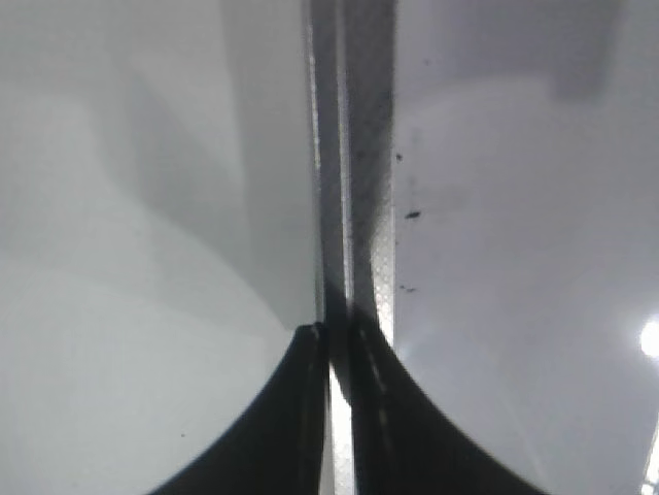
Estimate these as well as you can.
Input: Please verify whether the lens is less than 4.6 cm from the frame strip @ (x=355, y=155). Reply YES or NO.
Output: NO
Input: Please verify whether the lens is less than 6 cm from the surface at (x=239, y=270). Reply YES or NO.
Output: NO
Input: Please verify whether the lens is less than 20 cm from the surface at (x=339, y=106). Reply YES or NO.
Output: YES
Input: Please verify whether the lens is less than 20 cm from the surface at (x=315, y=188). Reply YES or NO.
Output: YES
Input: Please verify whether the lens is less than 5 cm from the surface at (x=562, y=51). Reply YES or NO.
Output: NO
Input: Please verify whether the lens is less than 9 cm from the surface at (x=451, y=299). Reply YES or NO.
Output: NO
